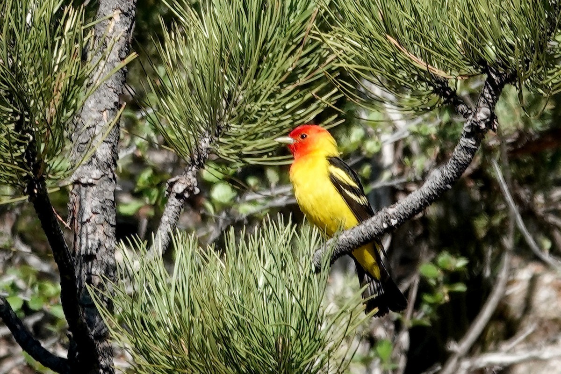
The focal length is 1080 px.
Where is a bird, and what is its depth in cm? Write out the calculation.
Position in the image: (340, 208)
Opposite edges: (296, 128), (395, 311)
Apparent size = √((395 - 296)² + (311 - 128)²) = 208 px
True size ≈ 17.0 cm
Distance from the camera = focal length · true size / apparent size = 1080 · 17.0 / 208 = 88.3 cm
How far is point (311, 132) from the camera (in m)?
0.900
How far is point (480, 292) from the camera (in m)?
1.142
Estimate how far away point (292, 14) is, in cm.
60.3
